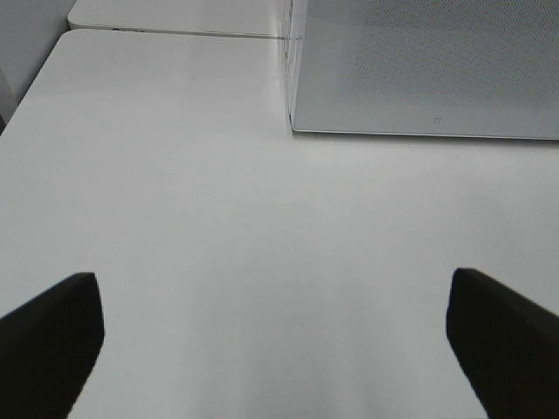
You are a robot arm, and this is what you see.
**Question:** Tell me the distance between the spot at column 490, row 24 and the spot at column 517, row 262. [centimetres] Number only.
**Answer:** 22.2

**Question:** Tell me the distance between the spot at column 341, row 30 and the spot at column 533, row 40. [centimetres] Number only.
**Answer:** 18.4

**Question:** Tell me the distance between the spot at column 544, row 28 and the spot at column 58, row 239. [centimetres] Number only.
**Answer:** 49.3

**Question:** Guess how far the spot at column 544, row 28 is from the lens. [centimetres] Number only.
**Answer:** 40.6

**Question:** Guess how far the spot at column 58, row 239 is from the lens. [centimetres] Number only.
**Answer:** 40.2

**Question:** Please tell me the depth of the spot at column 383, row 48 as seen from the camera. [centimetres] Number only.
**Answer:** 41.9

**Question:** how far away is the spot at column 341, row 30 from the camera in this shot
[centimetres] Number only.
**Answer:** 40.4

